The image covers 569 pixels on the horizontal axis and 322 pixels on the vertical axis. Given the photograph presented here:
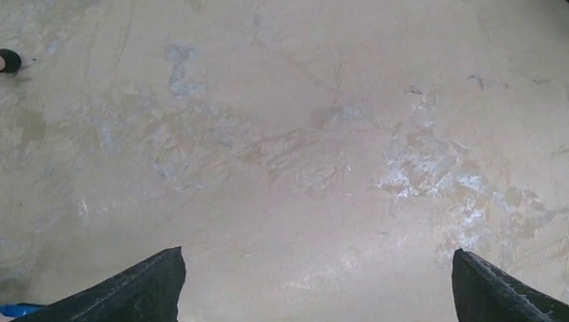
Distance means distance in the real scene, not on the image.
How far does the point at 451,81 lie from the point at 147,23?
0.305 meters

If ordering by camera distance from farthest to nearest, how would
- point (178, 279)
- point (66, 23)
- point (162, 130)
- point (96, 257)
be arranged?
1. point (66, 23)
2. point (162, 130)
3. point (96, 257)
4. point (178, 279)

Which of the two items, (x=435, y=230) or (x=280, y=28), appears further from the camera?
(x=280, y=28)

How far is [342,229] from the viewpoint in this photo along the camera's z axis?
1.330 feet

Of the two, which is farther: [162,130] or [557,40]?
[557,40]

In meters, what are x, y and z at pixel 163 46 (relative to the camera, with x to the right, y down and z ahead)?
(-0.113, -0.108, 0.460)

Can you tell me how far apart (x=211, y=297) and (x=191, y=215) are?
7.2 cm

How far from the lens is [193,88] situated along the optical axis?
44.7 centimetres

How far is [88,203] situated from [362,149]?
244mm

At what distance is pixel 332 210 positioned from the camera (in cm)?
41.1

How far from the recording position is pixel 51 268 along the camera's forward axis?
1.282 ft

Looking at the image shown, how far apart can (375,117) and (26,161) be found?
0.310 metres

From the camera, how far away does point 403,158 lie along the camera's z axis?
42.9 cm

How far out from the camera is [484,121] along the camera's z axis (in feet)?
1.454

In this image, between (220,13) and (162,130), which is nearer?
(162,130)

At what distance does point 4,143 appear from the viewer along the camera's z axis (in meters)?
0.424

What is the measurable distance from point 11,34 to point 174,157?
7.53 inches

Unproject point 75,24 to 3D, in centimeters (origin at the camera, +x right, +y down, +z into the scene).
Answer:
(-19.4, -12.7, 46.4)

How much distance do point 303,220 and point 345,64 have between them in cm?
16.3

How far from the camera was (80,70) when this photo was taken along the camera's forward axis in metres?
0.449

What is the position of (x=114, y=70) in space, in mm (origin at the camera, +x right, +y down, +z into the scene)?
(-154, -83, 450)

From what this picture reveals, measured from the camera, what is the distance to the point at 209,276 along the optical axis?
1.282 ft

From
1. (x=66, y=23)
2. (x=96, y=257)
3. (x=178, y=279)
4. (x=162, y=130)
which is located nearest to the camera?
(x=178, y=279)
